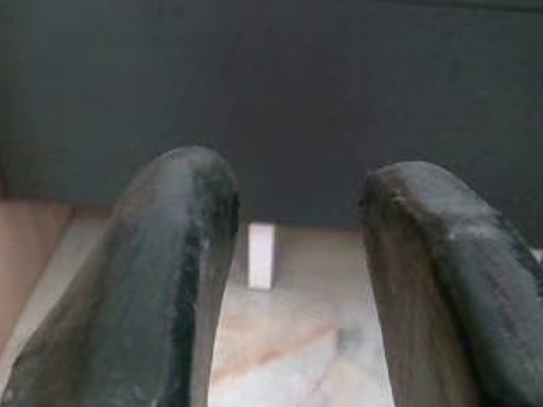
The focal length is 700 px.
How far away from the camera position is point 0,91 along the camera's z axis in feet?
2.802

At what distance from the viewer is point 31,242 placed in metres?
1.088

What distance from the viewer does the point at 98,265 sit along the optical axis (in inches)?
2.65

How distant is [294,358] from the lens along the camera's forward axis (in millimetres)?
1043

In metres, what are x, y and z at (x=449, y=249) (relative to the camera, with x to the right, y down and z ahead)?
(0.017, 0.005, 0.067)

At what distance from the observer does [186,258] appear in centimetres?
6.7

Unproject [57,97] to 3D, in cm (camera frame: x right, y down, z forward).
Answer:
(-26.6, -13.2, 85.3)

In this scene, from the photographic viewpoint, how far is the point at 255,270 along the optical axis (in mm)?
1126

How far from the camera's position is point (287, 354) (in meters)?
1.048

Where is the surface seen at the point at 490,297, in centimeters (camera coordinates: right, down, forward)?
(2.0, 0.9, 6.3)

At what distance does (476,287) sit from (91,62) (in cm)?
81.3

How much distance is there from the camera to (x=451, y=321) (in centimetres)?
6.4

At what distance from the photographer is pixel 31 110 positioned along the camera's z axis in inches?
34.15
